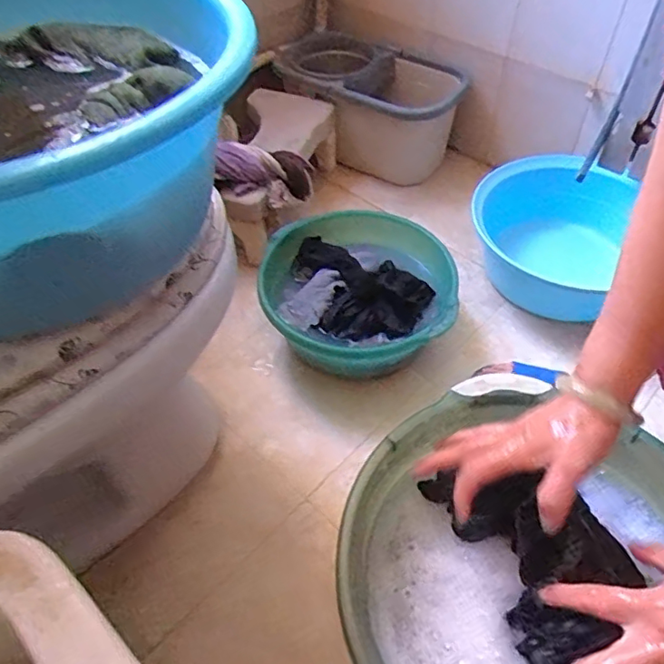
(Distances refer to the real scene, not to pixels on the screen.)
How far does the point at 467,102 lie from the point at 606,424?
3.612ft

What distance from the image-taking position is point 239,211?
40.07 inches

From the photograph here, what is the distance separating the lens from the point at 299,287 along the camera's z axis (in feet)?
3.237

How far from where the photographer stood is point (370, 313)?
920mm

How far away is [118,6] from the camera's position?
2.183 ft

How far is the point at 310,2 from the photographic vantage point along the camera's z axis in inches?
52.89

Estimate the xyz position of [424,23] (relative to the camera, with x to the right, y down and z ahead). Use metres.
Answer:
(0.218, -0.731, 1.306)

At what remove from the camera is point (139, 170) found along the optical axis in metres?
0.359

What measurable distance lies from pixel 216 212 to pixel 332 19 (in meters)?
1.060

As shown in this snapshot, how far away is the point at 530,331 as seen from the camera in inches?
40.23

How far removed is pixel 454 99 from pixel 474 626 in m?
1.101

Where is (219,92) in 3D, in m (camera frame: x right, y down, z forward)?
(-0.079, -0.168, 0.387)

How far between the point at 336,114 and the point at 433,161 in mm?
254

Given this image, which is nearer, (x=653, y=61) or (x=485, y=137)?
(x=653, y=61)

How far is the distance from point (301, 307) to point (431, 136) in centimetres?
60.7

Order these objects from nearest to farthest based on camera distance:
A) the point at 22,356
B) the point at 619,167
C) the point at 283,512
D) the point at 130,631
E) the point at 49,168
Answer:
the point at 49,168, the point at 22,356, the point at 130,631, the point at 283,512, the point at 619,167

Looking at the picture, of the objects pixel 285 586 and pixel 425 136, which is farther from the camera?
pixel 425 136

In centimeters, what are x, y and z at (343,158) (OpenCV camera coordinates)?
(2.6, -40.1, 127.4)

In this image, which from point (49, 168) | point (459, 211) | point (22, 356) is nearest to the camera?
point (49, 168)

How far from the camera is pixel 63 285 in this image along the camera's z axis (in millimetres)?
441

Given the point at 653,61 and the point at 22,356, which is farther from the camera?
the point at 653,61

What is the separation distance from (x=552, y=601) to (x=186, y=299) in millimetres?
409

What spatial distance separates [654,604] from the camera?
34.9 cm
